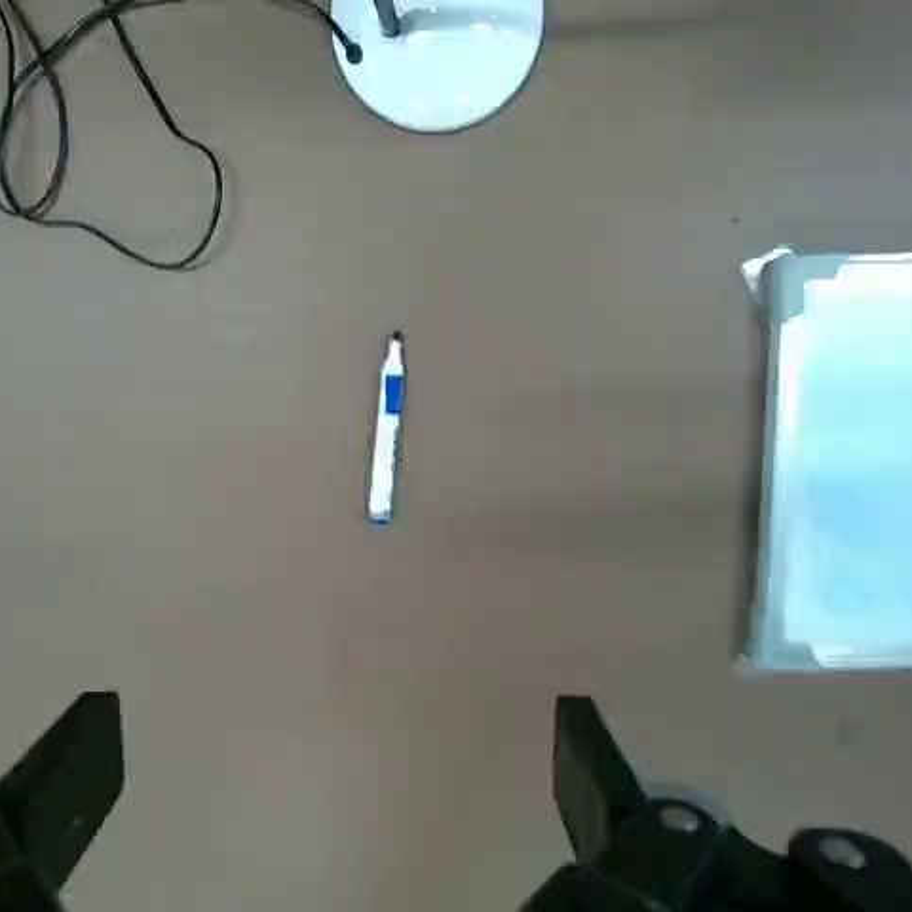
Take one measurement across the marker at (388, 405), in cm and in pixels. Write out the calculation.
True span ~ 13.7 cm
Edges: (379, 523), (395, 332)
Apparent span = sqrt((395 - 379)**2 + (523 - 332)**2) = 192 px
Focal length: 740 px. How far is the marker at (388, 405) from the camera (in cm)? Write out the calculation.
Distance = focal length * true span / apparent span = 740 * 13.7 / 192 = 52.8 cm
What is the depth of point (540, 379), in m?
0.52
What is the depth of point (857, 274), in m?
0.49
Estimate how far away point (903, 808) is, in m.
0.56
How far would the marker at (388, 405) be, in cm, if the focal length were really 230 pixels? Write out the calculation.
Distance = focal length * true span / apparent span = 230 * 13.7 / 192 = 16.4 cm
